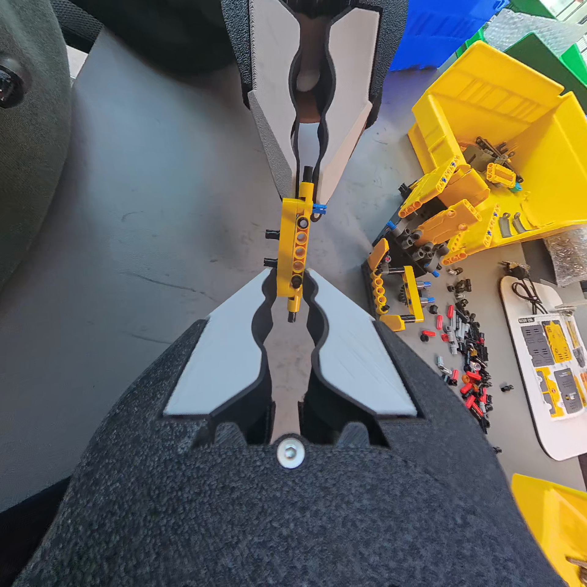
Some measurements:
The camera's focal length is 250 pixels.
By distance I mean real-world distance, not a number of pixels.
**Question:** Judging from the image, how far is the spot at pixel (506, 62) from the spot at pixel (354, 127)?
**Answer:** approx. 32.8 centimetres

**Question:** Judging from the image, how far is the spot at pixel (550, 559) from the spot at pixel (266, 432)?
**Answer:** approx. 21.6 centimetres

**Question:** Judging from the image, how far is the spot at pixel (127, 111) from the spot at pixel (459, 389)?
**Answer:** approx. 38.6 centimetres

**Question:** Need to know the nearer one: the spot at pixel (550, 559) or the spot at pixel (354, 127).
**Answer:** the spot at pixel (354, 127)

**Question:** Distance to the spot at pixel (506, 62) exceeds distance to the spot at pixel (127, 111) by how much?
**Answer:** approx. 10.4 centimetres

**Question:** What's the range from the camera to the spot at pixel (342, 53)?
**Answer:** approx. 12.4 centimetres

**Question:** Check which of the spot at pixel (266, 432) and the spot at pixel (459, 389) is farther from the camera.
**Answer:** the spot at pixel (459, 389)

